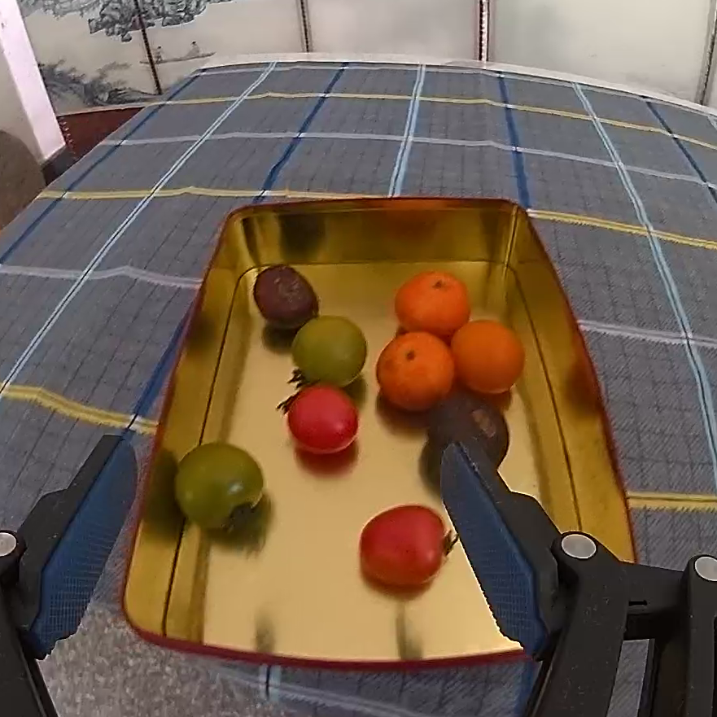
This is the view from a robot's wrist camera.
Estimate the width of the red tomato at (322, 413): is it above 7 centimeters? No
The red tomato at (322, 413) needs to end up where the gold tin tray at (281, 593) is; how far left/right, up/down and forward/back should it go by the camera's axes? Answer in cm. 1.7 to the left, 7.1 down, 3.1 back
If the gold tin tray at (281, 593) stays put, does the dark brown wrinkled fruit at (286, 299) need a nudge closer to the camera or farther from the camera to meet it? closer
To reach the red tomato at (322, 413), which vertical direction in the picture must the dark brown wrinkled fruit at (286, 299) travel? down
